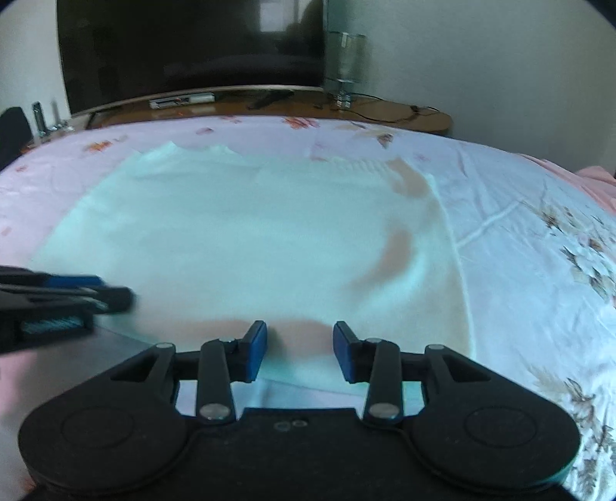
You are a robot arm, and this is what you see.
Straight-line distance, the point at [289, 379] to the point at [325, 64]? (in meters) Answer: 0.954m
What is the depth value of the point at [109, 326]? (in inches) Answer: 6.5in
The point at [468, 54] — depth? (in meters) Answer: 0.807m
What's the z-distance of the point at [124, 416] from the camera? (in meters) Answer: 0.048m
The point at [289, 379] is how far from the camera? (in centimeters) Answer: 15.1cm
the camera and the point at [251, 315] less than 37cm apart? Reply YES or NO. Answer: YES
